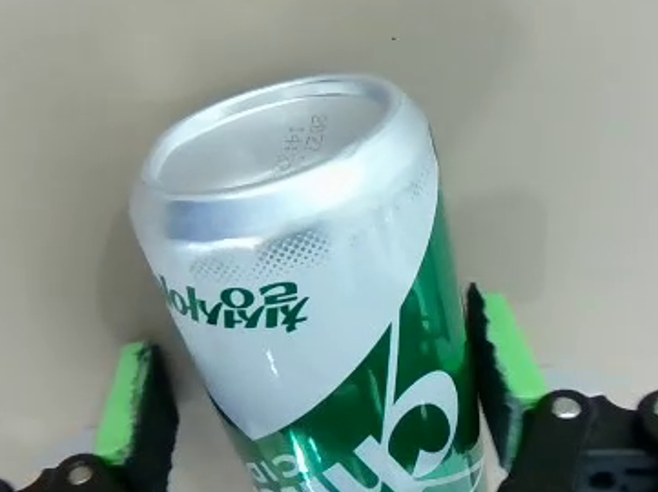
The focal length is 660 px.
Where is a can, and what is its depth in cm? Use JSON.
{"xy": [288, 210], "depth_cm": 9.0}
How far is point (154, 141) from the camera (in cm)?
12.6
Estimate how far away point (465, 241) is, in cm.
14.7
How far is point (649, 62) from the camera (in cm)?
13.9
